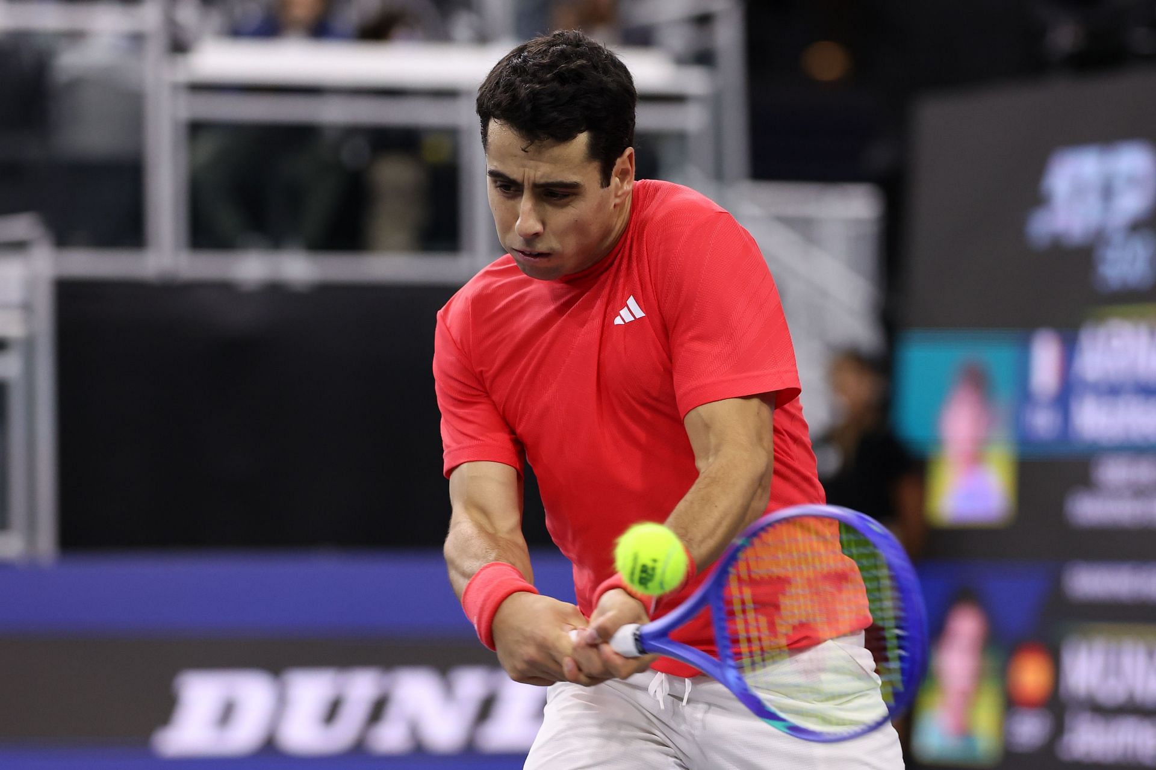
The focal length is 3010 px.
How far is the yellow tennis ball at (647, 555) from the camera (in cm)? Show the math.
Edges: (614, 559), (689, 559)
Physical span ~ 14.0 cm
Apparent span = 689 - 614 = 75 px
Depth = focal length * physical span / apparent span = 3010 * 14.0 / 75 = 561.9 cm
